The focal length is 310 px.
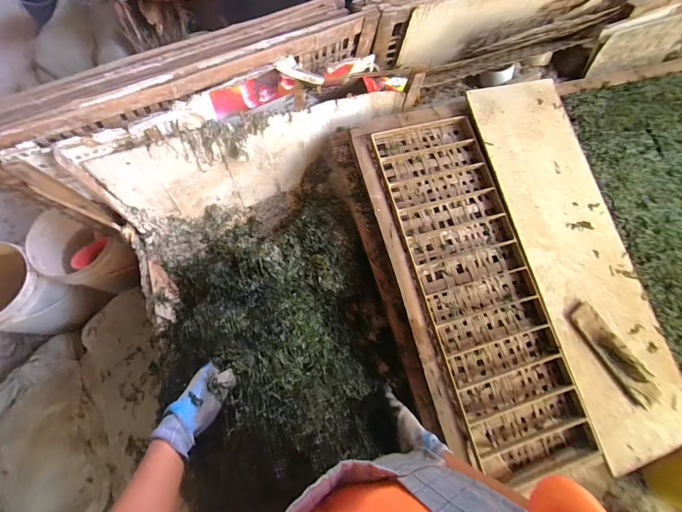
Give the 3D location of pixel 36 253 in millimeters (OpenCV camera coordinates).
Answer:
(-1107, -7, 1122)

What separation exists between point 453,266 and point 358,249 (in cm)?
22.9

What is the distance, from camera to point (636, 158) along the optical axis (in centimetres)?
71.1

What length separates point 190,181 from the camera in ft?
2.359

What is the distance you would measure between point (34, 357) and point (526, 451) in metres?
1.534

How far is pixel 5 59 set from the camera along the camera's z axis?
5.894 feet

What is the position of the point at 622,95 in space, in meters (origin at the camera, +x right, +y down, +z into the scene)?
(0.664, -0.379, 0.732)

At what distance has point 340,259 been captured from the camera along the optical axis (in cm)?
69.4

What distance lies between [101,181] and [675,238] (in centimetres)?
127.5

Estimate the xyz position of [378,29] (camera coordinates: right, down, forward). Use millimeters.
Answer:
(83, -499, 685)

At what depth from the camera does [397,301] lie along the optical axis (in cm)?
63.1

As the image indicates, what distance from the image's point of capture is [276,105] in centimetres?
71.0

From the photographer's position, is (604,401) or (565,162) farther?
(565,162)

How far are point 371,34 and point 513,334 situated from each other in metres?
0.714

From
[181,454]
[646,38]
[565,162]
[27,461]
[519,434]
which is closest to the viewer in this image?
[181,454]

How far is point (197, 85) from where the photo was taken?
0.573 metres

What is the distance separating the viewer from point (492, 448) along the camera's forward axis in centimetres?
57.4

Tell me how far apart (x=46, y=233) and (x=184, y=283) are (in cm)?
93.3

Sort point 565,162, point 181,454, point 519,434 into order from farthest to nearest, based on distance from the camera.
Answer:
point 565,162 → point 519,434 → point 181,454

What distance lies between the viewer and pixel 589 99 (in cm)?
71.8

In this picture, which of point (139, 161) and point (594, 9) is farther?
point (594, 9)

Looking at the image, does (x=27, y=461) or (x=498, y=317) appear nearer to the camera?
(x=498, y=317)

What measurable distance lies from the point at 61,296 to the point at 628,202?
5.847ft
